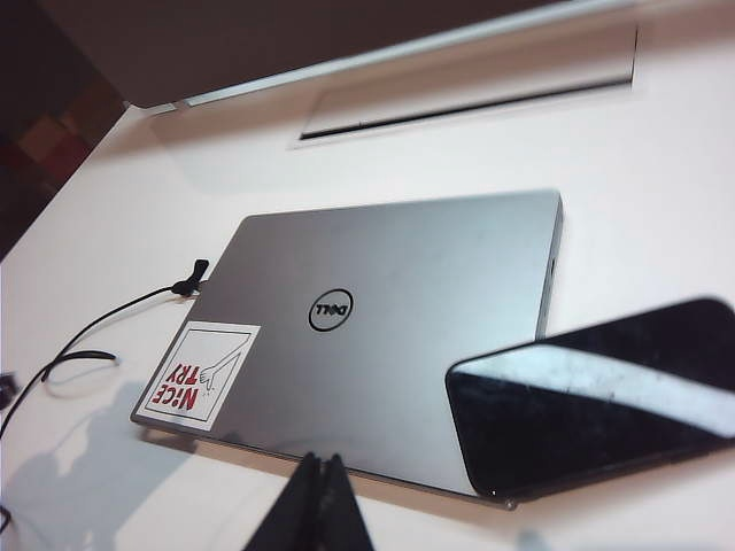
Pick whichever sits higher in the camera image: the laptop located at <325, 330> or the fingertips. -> the laptop located at <325, 330>
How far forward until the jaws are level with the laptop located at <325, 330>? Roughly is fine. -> 26 cm
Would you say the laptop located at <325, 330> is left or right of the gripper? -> left
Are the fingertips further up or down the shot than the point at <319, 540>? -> up
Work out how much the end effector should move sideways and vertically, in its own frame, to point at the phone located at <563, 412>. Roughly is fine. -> right 11 cm, then down 13 cm
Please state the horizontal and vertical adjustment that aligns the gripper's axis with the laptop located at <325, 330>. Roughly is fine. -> left 3 cm, then down 17 cm
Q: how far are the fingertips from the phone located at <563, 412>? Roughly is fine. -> 22 cm
